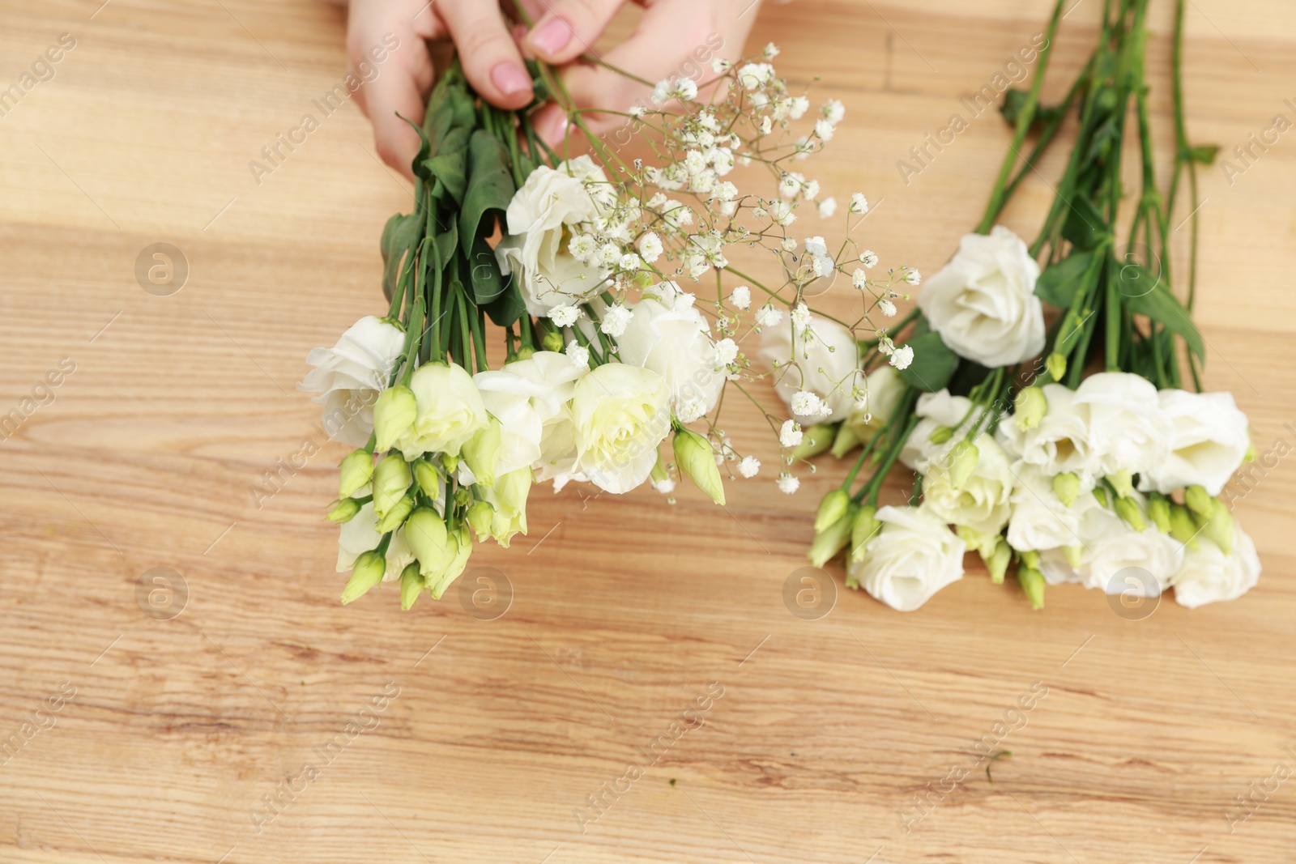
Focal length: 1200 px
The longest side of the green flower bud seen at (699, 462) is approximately 3 cm.
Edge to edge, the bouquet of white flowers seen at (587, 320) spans 25 cm.
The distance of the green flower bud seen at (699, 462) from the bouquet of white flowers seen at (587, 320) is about 8 cm.
